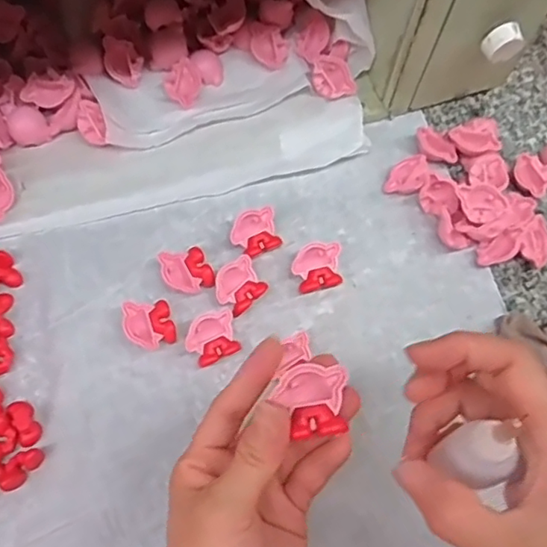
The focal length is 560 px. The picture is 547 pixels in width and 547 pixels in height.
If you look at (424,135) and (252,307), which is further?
(424,135)

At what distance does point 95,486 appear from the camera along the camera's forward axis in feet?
1.13

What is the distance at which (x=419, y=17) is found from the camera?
0.38m

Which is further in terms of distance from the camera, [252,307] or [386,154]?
[386,154]

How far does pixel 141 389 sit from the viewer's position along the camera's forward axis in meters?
0.38

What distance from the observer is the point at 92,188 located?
1.396 feet

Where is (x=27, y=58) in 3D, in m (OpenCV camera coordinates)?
(-0.188, -0.161, 0.437)

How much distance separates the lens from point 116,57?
1.456 feet

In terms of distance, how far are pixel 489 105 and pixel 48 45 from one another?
0.36m

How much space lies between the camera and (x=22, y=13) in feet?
1.43

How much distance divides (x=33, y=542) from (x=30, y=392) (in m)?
0.10

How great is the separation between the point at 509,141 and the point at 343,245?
0.17 m

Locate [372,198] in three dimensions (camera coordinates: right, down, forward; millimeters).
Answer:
(76, -56, 446)

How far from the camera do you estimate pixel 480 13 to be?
0.40 meters

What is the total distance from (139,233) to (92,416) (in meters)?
0.14

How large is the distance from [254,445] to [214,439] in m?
0.04

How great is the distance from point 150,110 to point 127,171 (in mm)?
50

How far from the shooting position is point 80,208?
1.390ft

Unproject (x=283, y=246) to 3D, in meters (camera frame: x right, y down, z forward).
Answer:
(0.007, -0.018, 0.430)

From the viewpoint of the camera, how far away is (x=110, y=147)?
425mm
